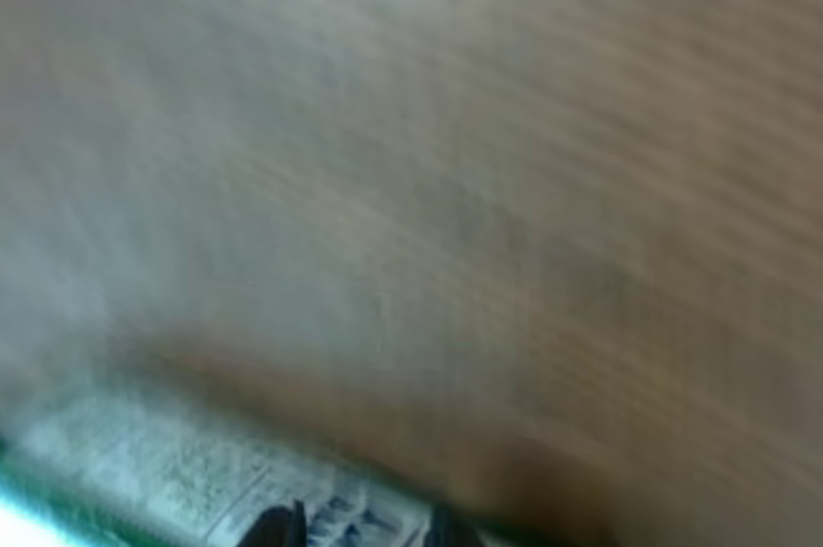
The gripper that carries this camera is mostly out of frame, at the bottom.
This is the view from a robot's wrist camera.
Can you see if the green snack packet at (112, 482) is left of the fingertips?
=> yep
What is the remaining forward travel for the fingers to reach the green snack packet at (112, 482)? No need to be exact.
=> Looks like 1 inch.
